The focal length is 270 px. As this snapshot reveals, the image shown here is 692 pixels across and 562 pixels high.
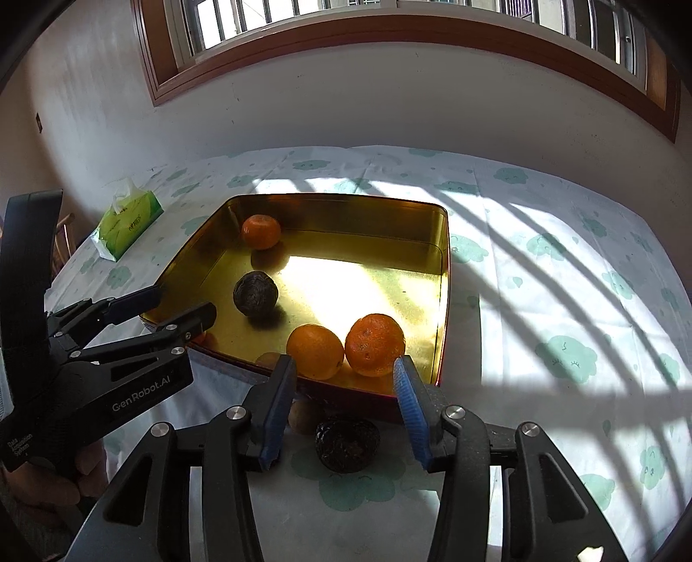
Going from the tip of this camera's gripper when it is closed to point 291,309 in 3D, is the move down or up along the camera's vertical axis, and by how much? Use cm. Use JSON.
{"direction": "up", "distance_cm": 2.3}

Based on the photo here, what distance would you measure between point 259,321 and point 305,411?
98mm

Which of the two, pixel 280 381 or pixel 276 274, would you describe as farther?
pixel 276 274

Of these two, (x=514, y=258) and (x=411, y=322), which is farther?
(x=514, y=258)

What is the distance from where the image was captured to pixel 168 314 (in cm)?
21.2

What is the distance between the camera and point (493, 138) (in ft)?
1.431

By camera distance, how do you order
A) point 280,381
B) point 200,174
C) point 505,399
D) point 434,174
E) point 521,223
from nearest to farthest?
point 280,381 < point 505,399 < point 521,223 < point 434,174 < point 200,174

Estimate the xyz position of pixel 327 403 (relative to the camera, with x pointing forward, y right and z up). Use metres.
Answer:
(0.149, -0.010, -0.066)

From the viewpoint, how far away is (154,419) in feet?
0.530

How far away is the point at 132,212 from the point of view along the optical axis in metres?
0.335

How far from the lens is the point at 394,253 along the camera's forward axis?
0.828 ft

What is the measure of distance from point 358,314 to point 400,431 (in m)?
0.098

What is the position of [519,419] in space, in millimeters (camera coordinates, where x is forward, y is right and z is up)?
(139, 121, -88)

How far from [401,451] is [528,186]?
418mm

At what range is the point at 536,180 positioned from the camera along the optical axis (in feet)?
1.092

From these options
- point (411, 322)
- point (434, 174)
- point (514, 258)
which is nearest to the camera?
point (411, 322)

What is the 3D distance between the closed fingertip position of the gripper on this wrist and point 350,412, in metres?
0.041

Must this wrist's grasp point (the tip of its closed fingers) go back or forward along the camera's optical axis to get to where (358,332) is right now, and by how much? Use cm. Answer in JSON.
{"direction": "forward", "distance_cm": 3.7}

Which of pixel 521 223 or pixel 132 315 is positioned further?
pixel 521 223

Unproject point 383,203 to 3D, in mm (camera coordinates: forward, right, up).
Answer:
(235, 36, 83)

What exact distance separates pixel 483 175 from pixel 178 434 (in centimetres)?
45.8

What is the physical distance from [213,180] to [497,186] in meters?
0.506

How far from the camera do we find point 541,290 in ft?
0.672

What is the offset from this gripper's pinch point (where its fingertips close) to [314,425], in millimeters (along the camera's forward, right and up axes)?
(14, -19, -42)

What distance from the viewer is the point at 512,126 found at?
396 mm

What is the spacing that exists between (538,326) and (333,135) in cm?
58.7

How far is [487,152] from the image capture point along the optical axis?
464mm
